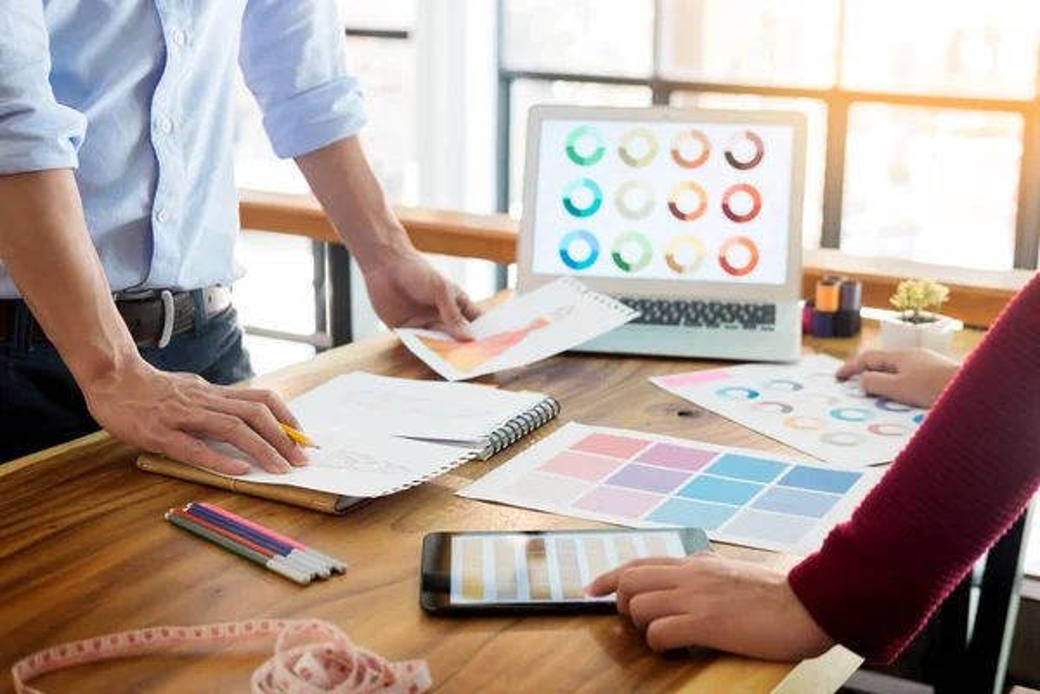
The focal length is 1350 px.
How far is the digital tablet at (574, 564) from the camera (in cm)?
109.9
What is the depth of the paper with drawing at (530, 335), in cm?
172.9
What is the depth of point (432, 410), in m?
1.479
